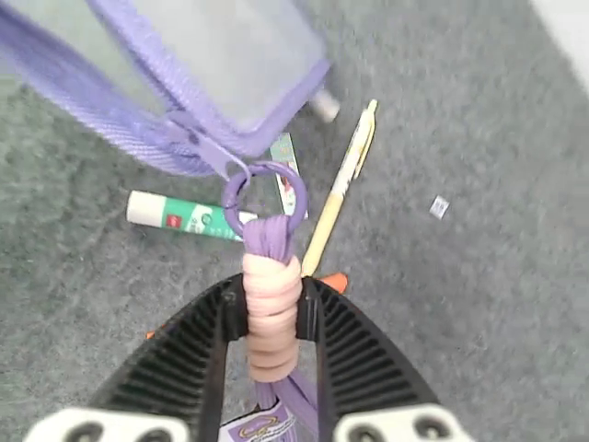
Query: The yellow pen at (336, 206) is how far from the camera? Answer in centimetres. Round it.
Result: Roughly 31 centimetres.
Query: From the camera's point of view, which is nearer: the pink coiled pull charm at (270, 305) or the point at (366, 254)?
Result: I'd say the pink coiled pull charm at (270, 305).
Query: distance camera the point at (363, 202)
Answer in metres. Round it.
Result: Looks like 0.32 metres.
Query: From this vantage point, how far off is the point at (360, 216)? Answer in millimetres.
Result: About 321 millimetres from the camera.
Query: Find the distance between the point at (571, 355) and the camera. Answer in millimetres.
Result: Depth: 370 millimetres.
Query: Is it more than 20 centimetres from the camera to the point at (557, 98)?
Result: yes
